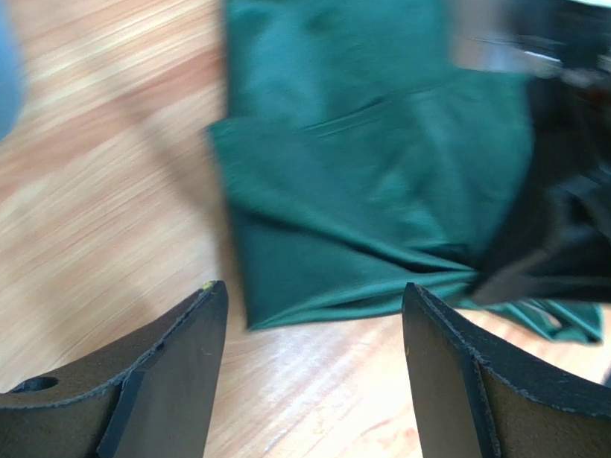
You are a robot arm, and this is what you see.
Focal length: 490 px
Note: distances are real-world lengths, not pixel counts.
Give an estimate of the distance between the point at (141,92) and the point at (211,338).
Just about 0.125m.
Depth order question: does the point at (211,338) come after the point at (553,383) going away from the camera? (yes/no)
yes
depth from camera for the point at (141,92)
0.206m from the camera.
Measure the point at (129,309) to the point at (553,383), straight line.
Somewhere around 0.157m.
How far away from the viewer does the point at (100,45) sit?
It's roughly 0.203m from the lens.
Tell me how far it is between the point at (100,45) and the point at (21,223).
~0.080m
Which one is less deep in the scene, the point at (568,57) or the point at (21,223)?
I'd say the point at (568,57).
